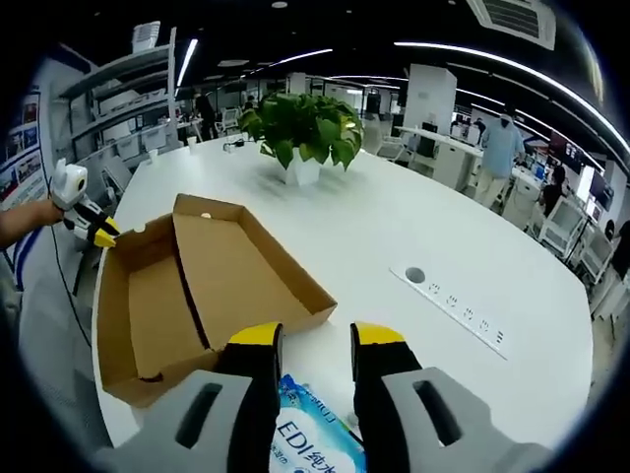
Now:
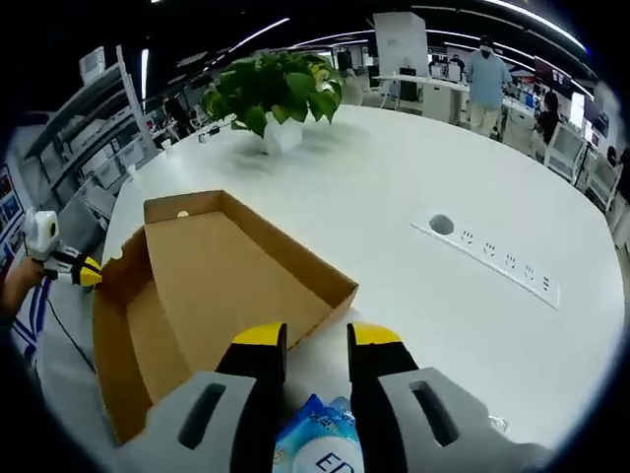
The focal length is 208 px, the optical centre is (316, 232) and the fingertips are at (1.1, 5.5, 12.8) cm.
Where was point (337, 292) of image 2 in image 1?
[319, 305]
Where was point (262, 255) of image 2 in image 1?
[266, 267]
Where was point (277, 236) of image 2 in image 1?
[282, 254]
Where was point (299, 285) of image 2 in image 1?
[290, 295]
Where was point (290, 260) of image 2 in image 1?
[288, 275]
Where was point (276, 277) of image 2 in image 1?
[274, 285]
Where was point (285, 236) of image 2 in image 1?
[289, 256]
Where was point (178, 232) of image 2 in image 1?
[202, 229]
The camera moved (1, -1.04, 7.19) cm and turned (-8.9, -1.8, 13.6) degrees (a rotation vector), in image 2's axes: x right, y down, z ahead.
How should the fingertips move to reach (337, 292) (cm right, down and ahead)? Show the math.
Match in image 1: (319, 305)
Lens distortion: too large to triangulate
Estimated depth: about 20.3 cm
Right of the camera: about 2.1 cm
Down from the camera: about 6.0 cm
Offset = (right, down, depth) - fingertips = (2.1, 6.0, 20.3) - (1.1, 5.5, 12.8) = (1.0, 0.5, 7.5) cm
Between the fingers? no
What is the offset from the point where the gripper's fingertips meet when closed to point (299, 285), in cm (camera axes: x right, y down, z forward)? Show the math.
Match in image 1: (290, 295)
Lens distortion: too large to triangulate
Estimated depth: about 23.3 cm
Right of the camera = (x - centre x) * depth / focal length = (299 - 316) * 23.3 / 208 = -1.9 cm
Down from the camera = (y - centre y) * depth / focal length = (285 - 232) * 23.3 / 208 = 5.9 cm
Offset = (right, down, depth) - fingertips = (-1.9, 5.9, 23.3) - (1.1, 5.5, 12.8) = (-3.0, 0.4, 10.5) cm
Between the fingers? no
